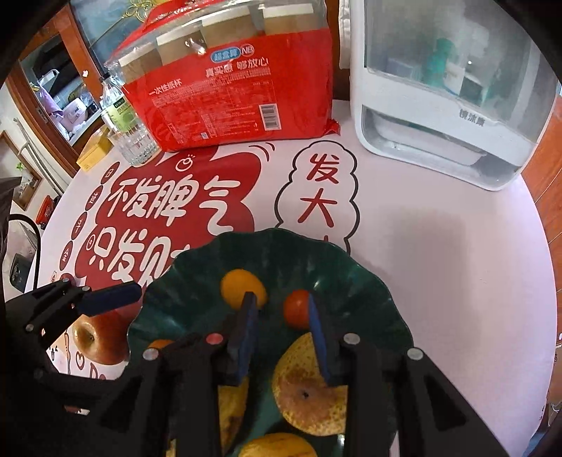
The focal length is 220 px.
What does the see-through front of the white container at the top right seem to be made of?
Clear plastic
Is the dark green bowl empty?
No, it holds fruit.
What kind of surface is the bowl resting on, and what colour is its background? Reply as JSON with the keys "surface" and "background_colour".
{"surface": "table top", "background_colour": "pale pink"}
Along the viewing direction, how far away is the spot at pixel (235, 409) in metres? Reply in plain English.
The camera sees the spot at pixel (235, 409) at a depth of 0.110 m.
